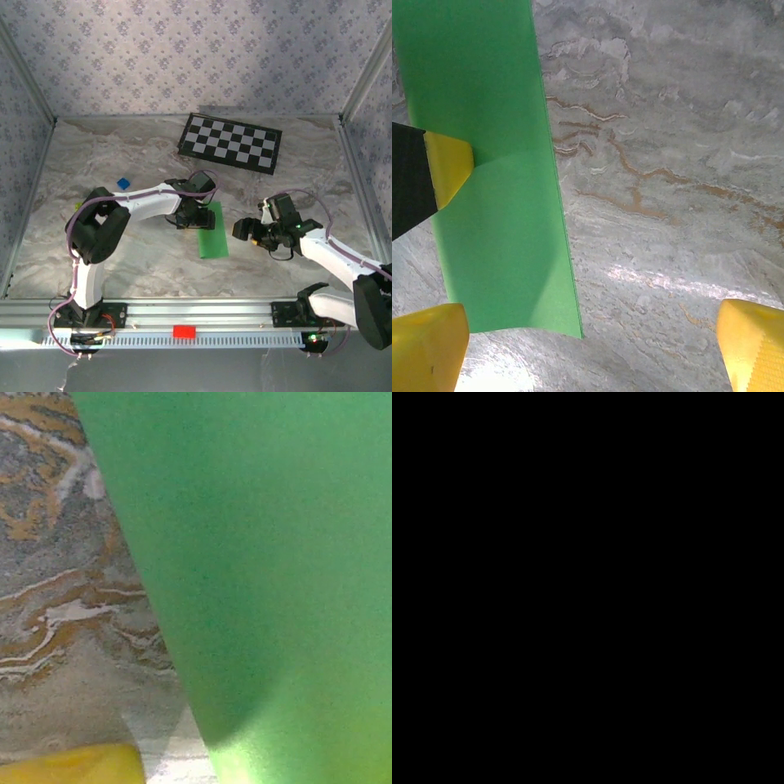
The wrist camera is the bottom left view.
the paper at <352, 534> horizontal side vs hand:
Right
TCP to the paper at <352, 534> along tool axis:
1 cm
